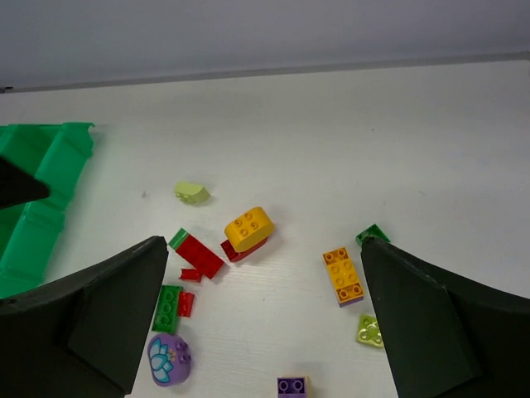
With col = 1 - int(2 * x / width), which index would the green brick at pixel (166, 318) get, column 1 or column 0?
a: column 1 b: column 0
a

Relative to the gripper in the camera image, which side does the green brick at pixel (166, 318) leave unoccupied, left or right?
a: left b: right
b

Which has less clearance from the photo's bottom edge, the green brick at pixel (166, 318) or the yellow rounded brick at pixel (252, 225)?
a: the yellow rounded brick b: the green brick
b

